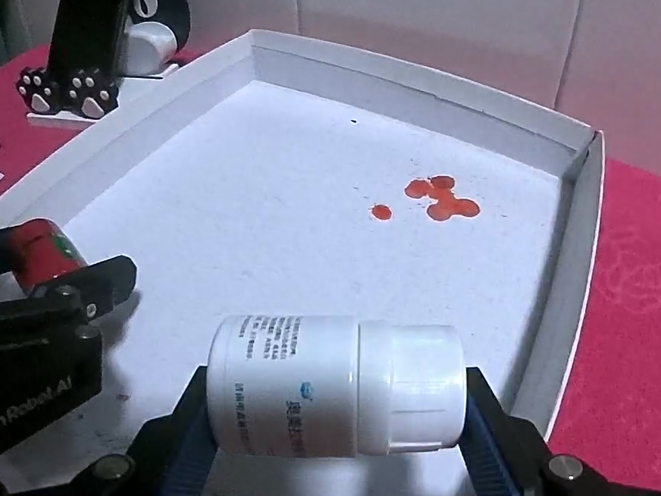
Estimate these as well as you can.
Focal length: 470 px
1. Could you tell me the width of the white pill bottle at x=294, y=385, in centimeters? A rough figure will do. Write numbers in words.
Three centimetres
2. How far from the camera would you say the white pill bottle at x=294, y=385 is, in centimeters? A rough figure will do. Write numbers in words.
Ten centimetres
